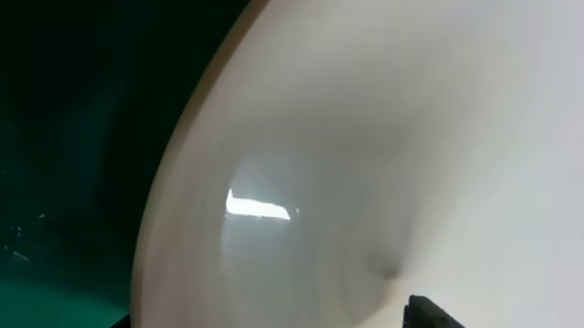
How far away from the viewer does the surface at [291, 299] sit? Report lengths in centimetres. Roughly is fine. It's about 10cm away.
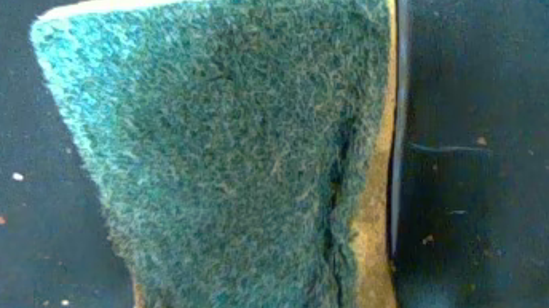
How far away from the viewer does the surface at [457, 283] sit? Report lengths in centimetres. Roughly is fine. It's about 10cm away.
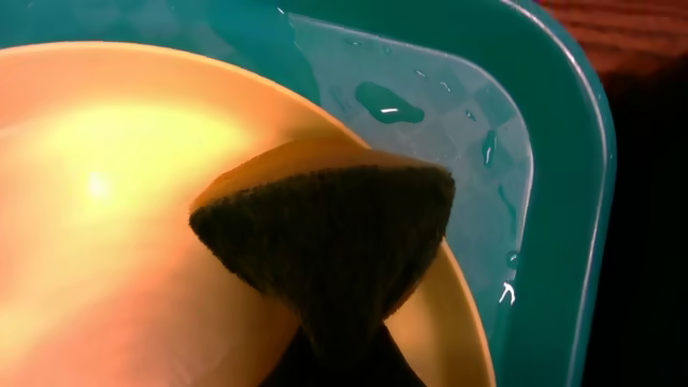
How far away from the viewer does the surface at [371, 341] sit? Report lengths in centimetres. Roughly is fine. It's about 7cm away.
